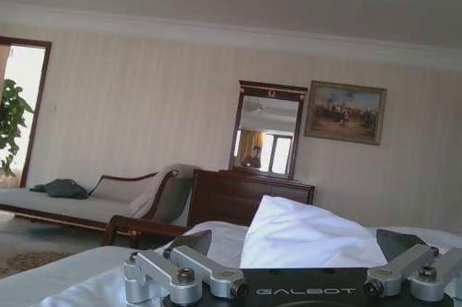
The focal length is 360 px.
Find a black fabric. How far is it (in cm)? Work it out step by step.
Location: (66, 188)
Opposite edges: (33, 186), (85, 189)
Apparent size = sqrt((85 - 33)^2 + (189 - 186)^2) = 52 px
Real size: about 52.7 cm
Distance = focal length * real size / apparent size = 360 * 52.7 / 52 = 364.8 cm
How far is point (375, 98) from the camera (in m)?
3.76
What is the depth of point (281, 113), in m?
3.81
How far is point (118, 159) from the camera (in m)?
3.98
